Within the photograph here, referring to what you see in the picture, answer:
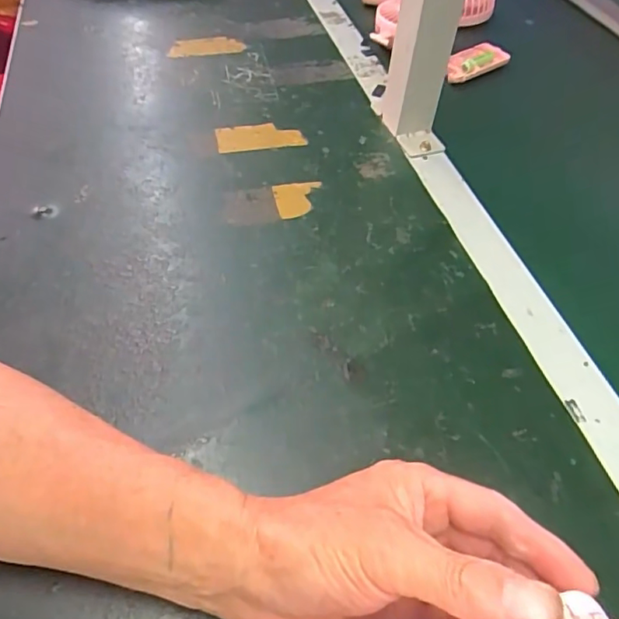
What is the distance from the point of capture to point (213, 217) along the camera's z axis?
0.46m

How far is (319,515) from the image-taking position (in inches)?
9.64

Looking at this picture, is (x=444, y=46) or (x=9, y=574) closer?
(x=9, y=574)

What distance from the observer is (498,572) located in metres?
0.22

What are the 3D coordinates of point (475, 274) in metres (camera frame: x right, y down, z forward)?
(0.130, -0.029, 0.434)

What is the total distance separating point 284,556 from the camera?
0.23 m

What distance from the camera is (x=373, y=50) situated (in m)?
0.66

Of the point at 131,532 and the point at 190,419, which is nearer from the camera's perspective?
the point at 131,532

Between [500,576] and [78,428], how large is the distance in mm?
202

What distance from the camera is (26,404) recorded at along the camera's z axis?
279 mm

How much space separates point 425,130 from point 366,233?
16.6 centimetres

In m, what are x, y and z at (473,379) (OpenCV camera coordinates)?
(0.111, 0.046, 0.382)

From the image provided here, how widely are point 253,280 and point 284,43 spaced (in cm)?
39.4

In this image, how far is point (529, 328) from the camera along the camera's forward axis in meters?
0.41

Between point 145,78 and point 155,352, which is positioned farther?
point 145,78

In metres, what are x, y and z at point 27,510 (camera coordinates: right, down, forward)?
(-0.134, 0.095, 0.260)

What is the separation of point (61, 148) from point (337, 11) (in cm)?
45.4

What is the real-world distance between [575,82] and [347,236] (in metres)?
0.57

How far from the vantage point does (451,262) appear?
0.44 meters

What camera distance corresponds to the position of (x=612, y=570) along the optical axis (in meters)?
0.32

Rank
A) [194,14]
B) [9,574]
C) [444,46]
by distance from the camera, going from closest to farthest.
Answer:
1. [9,574]
2. [444,46]
3. [194,14]

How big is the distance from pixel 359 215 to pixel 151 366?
219 mm

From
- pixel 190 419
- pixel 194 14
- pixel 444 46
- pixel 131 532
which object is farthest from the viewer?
pixel 194 14
